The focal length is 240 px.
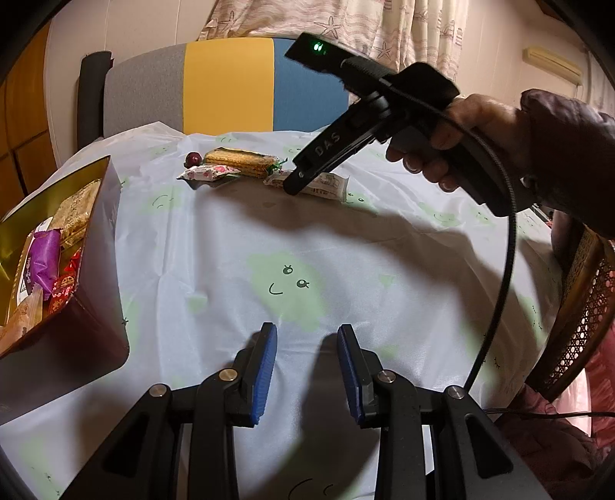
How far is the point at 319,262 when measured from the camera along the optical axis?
16.6cm

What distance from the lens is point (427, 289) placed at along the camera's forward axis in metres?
0.16

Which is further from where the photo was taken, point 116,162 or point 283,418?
point 116,162

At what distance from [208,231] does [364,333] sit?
0.454 ft

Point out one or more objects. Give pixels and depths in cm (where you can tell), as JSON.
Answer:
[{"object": "wicker chair", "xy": [580, 308]}, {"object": "white packet", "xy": [326, 183], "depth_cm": 23.0}, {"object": "box", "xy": [100, 269]}]

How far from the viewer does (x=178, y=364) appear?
0.10 metres

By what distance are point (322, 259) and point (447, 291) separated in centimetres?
10.2

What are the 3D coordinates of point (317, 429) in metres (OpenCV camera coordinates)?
(0.006, 0.072, 0.090)

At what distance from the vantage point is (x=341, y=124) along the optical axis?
0.411 ft

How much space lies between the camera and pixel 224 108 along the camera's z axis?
0.72 metres

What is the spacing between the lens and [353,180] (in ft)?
0.95

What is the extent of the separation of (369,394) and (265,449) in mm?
54

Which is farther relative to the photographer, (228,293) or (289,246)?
(289,246)

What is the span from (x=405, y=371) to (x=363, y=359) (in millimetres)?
44

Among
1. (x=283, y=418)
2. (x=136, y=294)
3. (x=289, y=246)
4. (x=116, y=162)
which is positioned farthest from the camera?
(x=116, y=162)

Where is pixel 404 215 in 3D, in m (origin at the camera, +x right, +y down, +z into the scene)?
(0.108, -0.059, 0.237)

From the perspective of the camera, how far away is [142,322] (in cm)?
11.3

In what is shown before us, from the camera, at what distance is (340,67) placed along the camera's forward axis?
0.371ft
